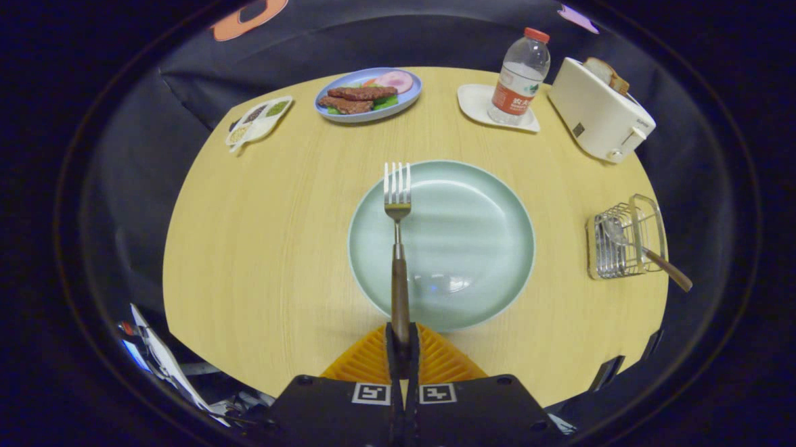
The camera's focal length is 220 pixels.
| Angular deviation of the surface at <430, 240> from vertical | 90 deg |
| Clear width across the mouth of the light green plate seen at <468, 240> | 19.9 centimeters |
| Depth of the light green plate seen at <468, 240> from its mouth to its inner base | 2.2 centimeters |
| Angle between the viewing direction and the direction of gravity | 20 deg |
